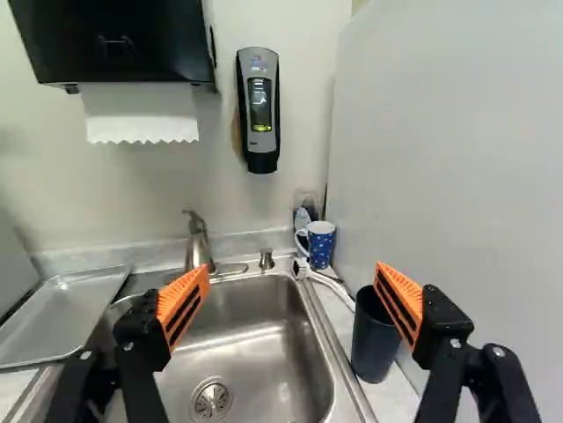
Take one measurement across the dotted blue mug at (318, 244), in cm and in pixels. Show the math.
True size ≈ 12.6 cm
Endpoints: (296, 244), (333, 244)
Apparent size = 333 − 296 = 37 px
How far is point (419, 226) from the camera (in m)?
0.343
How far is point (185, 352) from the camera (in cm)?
64.8
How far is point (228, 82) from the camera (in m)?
0.571
